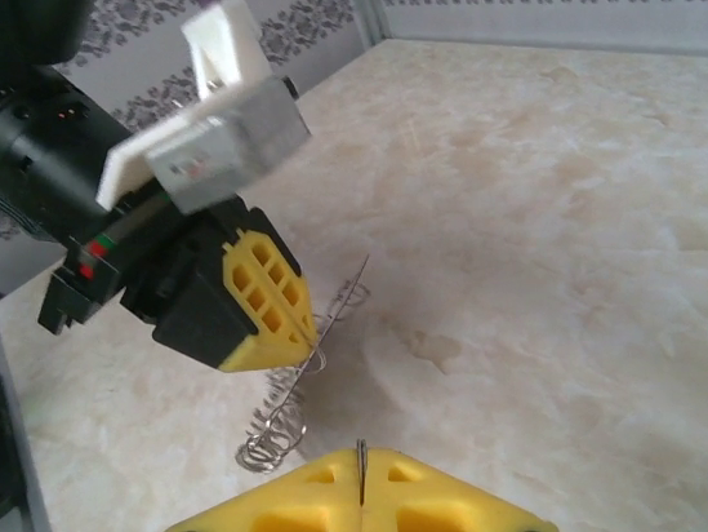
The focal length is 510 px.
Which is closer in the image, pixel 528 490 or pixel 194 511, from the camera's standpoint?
pixel 528 490

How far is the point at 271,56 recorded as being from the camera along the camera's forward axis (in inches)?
32.61

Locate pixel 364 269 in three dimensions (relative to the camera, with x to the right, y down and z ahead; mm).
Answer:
(9, 3, 446)

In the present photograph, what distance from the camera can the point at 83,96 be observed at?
224 mm

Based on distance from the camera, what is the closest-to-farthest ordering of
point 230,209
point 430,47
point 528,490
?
point 230,209 < point 528,490 < point 430,47

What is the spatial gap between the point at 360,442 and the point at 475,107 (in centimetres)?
42.6

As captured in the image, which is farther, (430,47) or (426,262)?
(430,47)

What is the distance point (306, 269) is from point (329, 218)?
72 millimetres

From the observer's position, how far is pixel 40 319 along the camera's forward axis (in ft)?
0.663

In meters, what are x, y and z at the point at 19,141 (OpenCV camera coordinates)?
(-0.129, -0.048, 0.198)

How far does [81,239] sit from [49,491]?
28.3cm

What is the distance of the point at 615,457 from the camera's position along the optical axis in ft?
0.862

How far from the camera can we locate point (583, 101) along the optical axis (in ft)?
1.711

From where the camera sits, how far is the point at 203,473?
0.344 m

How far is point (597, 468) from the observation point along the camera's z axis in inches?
10.31

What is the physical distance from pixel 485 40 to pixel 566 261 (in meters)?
0.488

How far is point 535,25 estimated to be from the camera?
675 mm

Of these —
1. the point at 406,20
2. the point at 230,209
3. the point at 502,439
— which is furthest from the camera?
the point at 406,20

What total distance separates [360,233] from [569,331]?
8.66 inches

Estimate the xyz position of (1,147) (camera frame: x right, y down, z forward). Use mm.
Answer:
(-136, -45, 197)

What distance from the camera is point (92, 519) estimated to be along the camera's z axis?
346mm

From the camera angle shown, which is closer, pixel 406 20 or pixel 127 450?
pixel 127 450

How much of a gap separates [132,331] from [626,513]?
17.16 inches
